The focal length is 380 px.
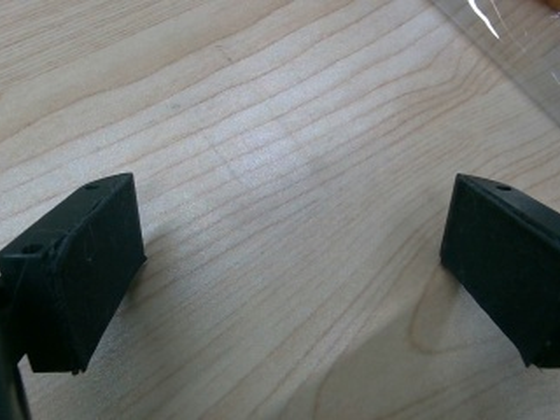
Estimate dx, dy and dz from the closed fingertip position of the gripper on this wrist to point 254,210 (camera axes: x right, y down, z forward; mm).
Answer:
(-9, 5, -1)

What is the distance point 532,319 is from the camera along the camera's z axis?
6.6 centimetres

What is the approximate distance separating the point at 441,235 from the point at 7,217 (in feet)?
0.39

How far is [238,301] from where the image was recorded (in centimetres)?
9.7

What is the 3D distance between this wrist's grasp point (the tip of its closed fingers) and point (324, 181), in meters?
0.01

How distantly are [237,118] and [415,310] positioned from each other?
7.6 centimetres

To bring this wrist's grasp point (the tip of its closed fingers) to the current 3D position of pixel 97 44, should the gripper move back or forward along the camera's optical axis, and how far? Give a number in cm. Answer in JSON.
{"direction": "forward", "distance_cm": 2.0}

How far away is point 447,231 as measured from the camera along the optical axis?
0.323ft

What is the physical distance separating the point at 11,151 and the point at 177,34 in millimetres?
66

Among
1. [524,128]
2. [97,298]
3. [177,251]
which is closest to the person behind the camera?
[97,298]

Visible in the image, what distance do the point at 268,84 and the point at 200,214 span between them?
50 mm

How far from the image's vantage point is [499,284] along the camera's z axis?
7.4 centimetres

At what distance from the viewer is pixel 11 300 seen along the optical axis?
60mm

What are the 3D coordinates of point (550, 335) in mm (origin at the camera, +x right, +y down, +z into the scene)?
(44, 20, 63)

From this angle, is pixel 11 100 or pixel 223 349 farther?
pixel 11 100

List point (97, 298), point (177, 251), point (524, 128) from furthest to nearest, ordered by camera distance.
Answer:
point (524, 128) > point (177, 251) > point (97, 298)

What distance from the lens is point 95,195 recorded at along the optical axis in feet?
0.26

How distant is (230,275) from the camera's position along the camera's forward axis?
0.10 metres

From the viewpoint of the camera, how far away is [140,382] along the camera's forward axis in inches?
3.47

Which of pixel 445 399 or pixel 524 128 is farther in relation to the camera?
pixel 524 128

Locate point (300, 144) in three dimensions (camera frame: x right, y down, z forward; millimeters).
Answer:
(6, -20, 116)

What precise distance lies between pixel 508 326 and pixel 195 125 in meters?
0.10

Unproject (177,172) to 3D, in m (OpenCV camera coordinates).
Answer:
(-0.030, -0.011, 0.110)

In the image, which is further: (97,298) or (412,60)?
(412,60)

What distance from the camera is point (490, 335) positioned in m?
0.10

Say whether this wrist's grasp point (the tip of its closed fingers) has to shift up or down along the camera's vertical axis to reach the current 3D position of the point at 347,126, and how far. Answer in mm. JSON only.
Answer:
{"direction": "up", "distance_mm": 21}

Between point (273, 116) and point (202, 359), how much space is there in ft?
0.24
